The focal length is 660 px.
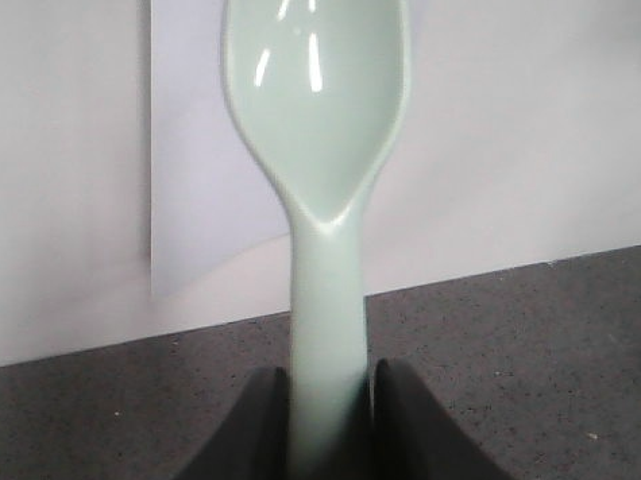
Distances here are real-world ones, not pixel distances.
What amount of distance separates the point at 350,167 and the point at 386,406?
5.0cm

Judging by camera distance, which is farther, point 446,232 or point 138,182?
point 446,232

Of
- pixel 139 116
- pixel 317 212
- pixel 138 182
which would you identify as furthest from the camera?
pixel 138 182

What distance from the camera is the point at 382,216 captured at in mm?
582

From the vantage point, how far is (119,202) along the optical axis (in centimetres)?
47.5

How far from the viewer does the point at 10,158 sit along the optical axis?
0.422 m

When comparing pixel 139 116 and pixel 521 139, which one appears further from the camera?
pixel 521 139

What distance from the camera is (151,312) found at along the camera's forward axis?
0.564 meters

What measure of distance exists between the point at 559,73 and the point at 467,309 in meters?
0.239

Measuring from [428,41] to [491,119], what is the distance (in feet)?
0.354

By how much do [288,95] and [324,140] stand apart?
12 millimetres

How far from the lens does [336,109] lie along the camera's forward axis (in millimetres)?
130

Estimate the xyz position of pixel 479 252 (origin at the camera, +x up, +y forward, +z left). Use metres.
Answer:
(-0.013, 0.667, -0.160)

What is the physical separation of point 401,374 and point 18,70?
0.361 meters

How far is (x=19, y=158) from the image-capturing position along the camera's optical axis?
0.424 meters

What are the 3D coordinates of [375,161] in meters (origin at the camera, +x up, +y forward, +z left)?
(0.015, 0.129, -0.011)

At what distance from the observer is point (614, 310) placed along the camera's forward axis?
68.0 cm

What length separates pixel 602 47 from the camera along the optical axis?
0.536 meters

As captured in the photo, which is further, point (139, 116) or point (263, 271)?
point (263, 271)

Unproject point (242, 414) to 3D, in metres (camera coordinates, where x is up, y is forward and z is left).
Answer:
(-0.025, 0.094, 0.011)

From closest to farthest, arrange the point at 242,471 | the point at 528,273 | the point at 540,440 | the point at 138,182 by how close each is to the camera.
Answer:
the point at 242,471
the point at 138,182
the point at 540,440
the point at 528,273

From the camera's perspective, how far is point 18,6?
1.192ft

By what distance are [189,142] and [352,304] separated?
1.028 ft
